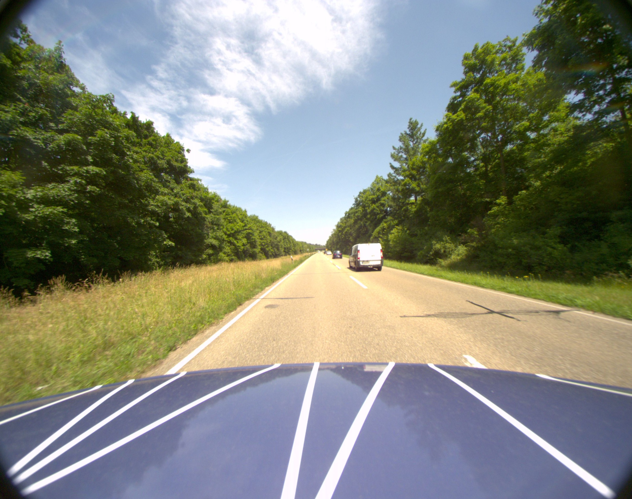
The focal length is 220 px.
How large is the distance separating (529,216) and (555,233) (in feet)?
6.55

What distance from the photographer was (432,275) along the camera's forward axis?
11444 millimetres

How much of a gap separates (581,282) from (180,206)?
2729 cm

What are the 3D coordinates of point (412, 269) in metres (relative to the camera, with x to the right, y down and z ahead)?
(6.16, 1.11, 14.42)

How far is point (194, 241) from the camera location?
2832 centimetres

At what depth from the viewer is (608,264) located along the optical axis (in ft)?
25.5

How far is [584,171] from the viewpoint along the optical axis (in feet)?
38.9

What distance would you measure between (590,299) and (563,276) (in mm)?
4371

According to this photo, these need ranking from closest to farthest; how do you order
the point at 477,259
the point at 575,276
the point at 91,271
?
the point at 575,276, the point at 477,259, the point at 91,271

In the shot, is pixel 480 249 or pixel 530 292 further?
pixel 480 249

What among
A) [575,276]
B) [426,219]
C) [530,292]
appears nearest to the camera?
[530,292]

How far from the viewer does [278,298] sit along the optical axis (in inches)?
309

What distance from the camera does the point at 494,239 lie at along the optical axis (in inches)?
467

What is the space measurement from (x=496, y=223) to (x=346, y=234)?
194 ft

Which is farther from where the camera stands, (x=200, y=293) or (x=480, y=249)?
(x=480, y=249)

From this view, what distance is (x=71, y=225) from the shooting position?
9952 millimetres

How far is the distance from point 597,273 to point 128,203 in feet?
76.5

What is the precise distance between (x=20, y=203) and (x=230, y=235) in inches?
1507

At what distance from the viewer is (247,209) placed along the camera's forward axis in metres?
57.7

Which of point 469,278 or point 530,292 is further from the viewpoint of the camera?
point 469,278

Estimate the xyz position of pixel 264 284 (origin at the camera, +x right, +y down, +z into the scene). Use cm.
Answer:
(-245, 152, 1032)

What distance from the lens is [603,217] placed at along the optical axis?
9234 millimetres

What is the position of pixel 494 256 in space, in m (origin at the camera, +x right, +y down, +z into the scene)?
(10.92, 0.27, 13.69)
